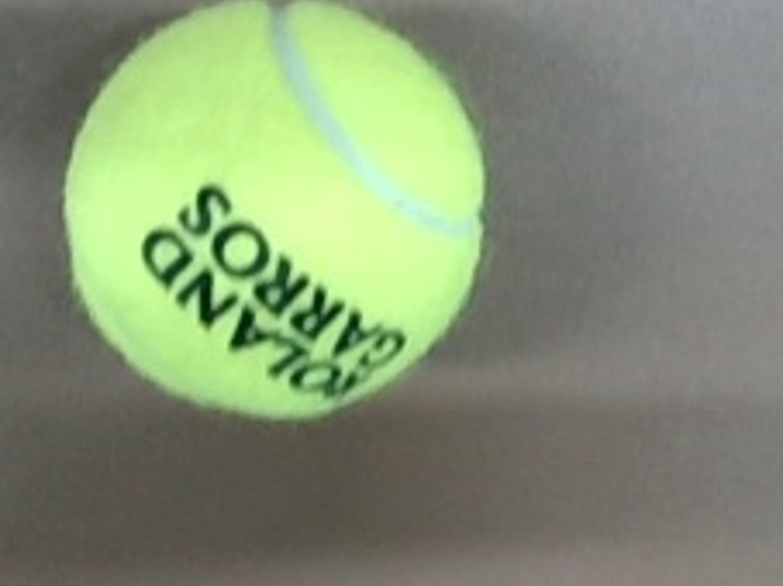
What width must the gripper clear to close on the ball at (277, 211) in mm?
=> 67mm
